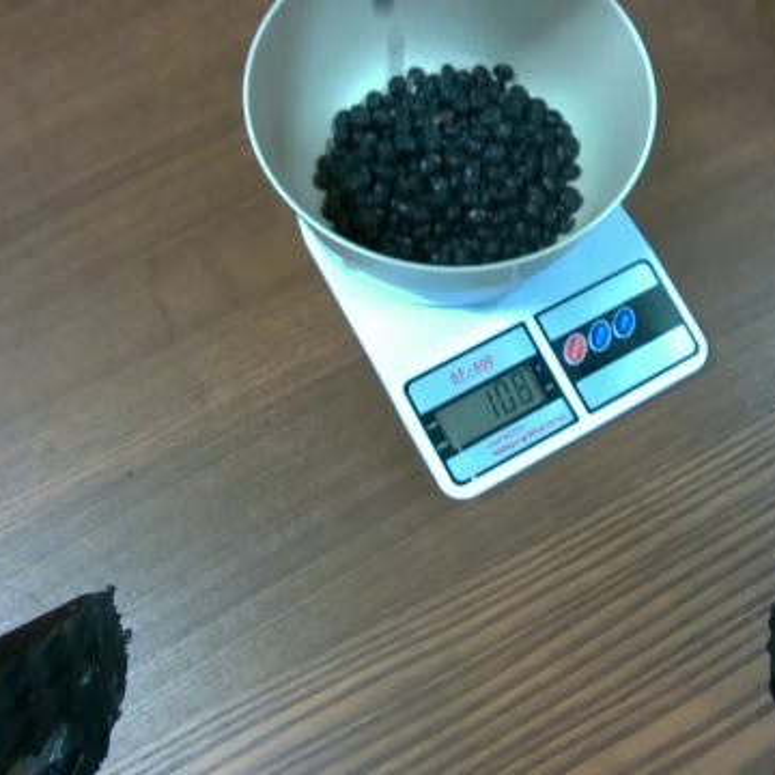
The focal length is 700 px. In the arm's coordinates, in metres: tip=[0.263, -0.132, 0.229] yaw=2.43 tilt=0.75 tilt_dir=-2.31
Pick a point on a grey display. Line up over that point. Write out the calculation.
Grey display: pixel (502, 401)
Where the gripper would land: (451, 609)
Gap right in the image ≈ 0.023 m
Gap up in the image ≈ 0.095 m
Image right, in the arm's axes = (cos(yaw), sin(yaw)) = (cos(2.43), sin(2.43)) = (-0.757, 0.653)
Image up, in the arm's axes = (-sin(yaw), cos(yaw)) = (-0.653, -0.757)
Move = gap right × image right + gap up × image up = 0.023 × (-0.757, 0.653) + 0.095 × (-0.653, -0.757) = (-0.079, -0.057) m
Target = tip + move = (0.263, -0.132) + (-0.079, -0.057) = (0.184, -0.189) m
Distance to move = √((-0.079)² + (-0.057)²) = 0.097 m
Lined up before the move (within 0.02 m)? 0.097 ≥ 0.02, so no
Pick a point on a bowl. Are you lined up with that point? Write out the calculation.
Bowl: pixel (330, 46)
Where the gripper would land: (451, 609)
Gap right in the image ≈ -0.059 m
Gap up in the image ≈ 0.246 m
Image right, in the arm's axes = (cos(yaw), sin(yaw)) = (cos(2.43), sin(2.43)) = (-0.757, 0.653)
Image up, in the arm's axes = (-sin(yaw), cos(yaw)) = (-0.653, -0.757)
Move = gap right × image right + gap up × image up = -0.059 × (-0.757, 0.653) + 0.246 × (-0.653, -0.757) = (-0.116, -0.225) m
Target = tip + move = (0.263, -0.132) + (-0.116, -0.225) = (0.147, -0.357) m
Distance to move = √((-0.116)² + (-0.225)²) = 0.253 m
Lined up (within 0.02 m)? 0.253 ≥ 0.02, so no
